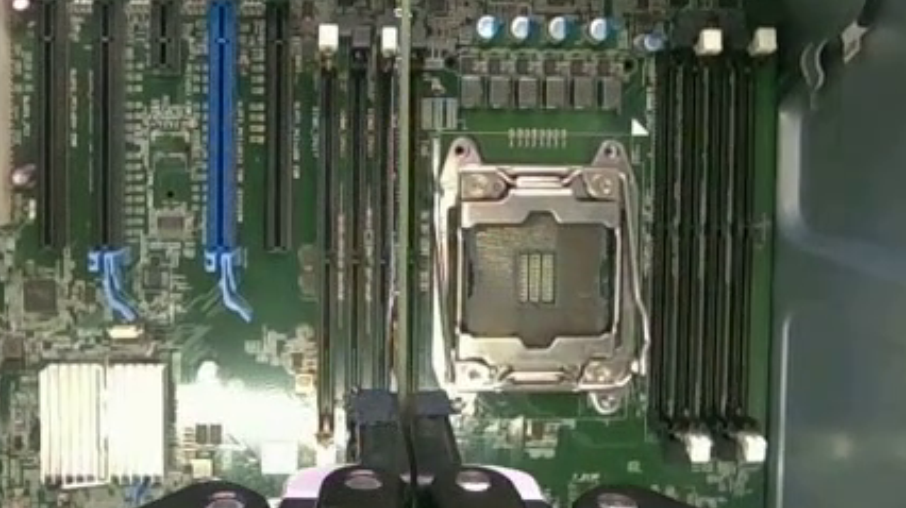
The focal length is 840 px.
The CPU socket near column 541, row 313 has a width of 0.08 m.
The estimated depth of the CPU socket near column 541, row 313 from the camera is 0.31 m.
